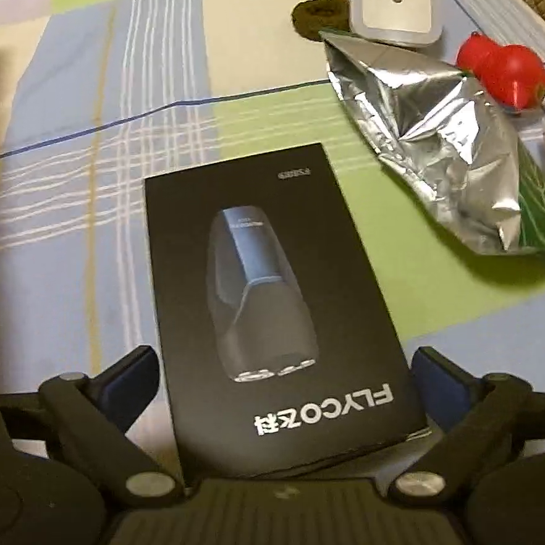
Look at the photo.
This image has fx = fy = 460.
Input: Which sits closer to the camera, the red toy at x=513, y=74 or the black box at x=286, y=372, in this frame?
Output: black box
Input: How much jaw opening does the black box at x=286, y=372 require, in inches?
Output: 2.8
Input: Report the point-to-point distance between the black box at x=286, y=372 and the red toy at x=513, y=74. Measure in inches.
Output: 9.0
Input: Camera-to-foil pouch at x=430, y=122 range, in inches?
Output: 8.9
